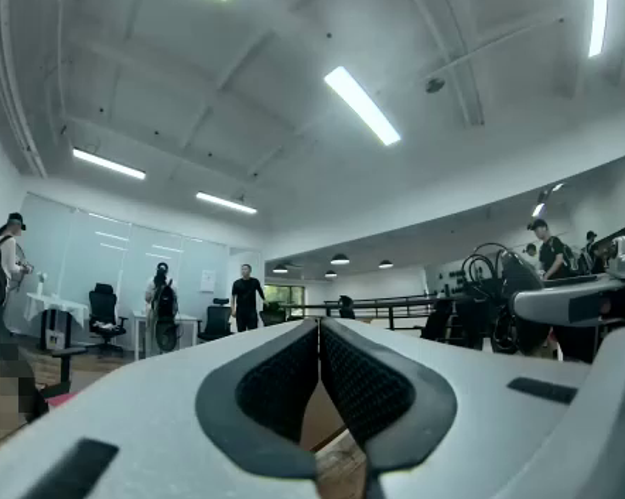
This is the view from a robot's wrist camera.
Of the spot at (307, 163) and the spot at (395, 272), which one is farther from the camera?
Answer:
the spot at (395, 272)
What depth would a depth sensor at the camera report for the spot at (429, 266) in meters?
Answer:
7.27 m
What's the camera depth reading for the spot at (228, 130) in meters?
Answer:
3.06 m
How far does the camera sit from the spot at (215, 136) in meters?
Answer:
3.16 m
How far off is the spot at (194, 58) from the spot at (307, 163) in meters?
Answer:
2.71 m
